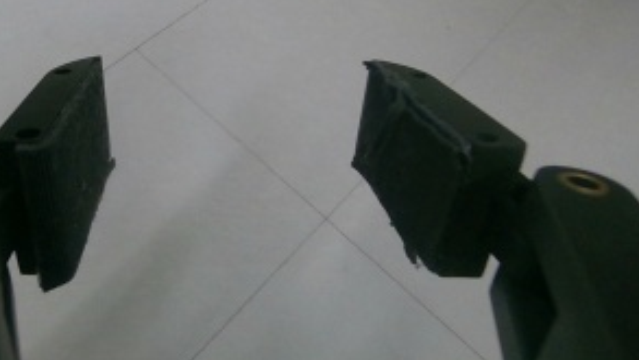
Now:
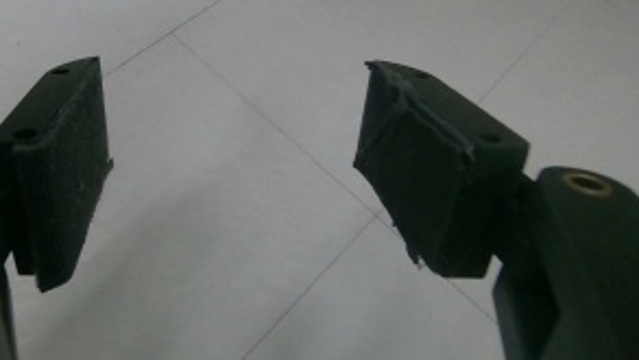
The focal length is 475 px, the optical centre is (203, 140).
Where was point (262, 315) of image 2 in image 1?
[216, 314]
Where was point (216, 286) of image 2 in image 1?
[174, 289]
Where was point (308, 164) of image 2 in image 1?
[264, 171]
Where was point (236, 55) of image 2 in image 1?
[198, 69]
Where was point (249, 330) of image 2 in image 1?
[204, 329]
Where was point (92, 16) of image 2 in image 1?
[62, 35]
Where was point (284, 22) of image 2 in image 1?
[245, 36]
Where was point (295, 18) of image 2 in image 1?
[255, 32]
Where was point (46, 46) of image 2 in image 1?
[18, 66]
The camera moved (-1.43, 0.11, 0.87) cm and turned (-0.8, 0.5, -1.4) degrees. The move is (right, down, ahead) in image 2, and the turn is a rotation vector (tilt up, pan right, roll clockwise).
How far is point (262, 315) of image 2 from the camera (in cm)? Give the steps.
Match in image 1: (216, 314)
Lens distortion: small
With the camera's turn undone = (216, 314) rotated by (0.8, -0.5, 1.4) degrees = (208, 307)
Disparity in x = 208 − 262 = -54 px
Pixels from centre = 208 − 203 = 5 px
Depth = (focal length × move right − pixels from centre × move ahead) ÷ disparity = (475 × (-1.43) − 5 × 0.87) ÷ (-54) = (-679.25 − 4.35) ÷ (-54) = -683.6 ÷ (-54) = 12.7 cm
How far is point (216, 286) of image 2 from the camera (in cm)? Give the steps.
Match in image 1: (174, 289)
Lens distortion: small
With the camera's turn undone = (174, 289) rotated by (0.8, -0.5, 1.4) degrees = (166, 281)
Disparity in x = 166 − 216 = -50 px
Pixels from centre = 166 − 203 = -37 px
Depth = (focal length × move right − pixels from centre × move ahead) ÷ disparity = (475 × (-1.43) − (-37) × 0.87) ÷ (-50) = (-679.25 − (-32.19)) ÷ (-50) = -647.06 ÷ (-50) = 12.9 cm
